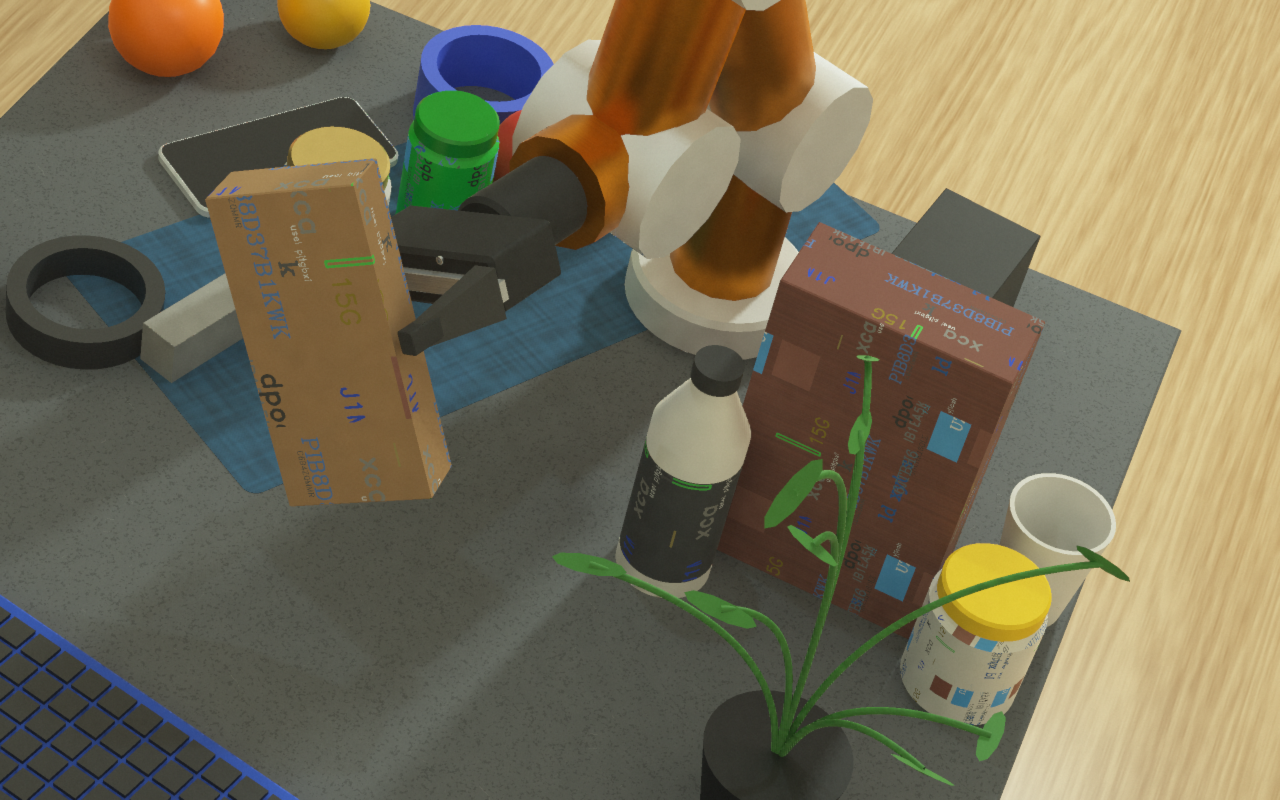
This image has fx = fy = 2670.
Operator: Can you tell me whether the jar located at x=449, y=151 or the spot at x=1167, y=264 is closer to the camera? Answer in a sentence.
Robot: Measured from the camera, the closer of the jar located at x=449, y=151 and the spot at x=1167, y=264 is the jar located at x=449, y=151.
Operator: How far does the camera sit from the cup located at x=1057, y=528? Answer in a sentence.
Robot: In this image, the depth of the cup located at x=1057, y=528 is roughly 1.70 m.
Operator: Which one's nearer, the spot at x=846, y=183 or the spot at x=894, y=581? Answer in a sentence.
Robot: Looking at the spot at x=846, y=183 and the spot at x=894, y=581, the camera sits closer to the spot at x=894, y=581.
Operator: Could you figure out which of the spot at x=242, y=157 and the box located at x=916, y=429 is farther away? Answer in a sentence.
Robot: Of the spot at x=242, y=157 and the box located at x=916, y=429, the more distant from the viewpoint is the spot at x=242, y=157.
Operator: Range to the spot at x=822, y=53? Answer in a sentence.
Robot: The spot at x=822, y=53 appears at a camera distance of 3.16 m.
